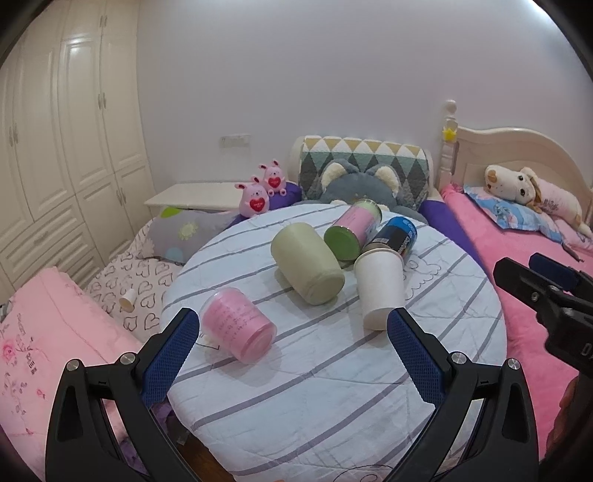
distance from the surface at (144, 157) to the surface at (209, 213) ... 1.045 m
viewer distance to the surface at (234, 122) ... 1.272 m
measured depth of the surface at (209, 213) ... 1.239 m
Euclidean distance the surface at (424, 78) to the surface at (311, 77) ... 0.621 m
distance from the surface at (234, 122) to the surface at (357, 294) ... 1.360 m
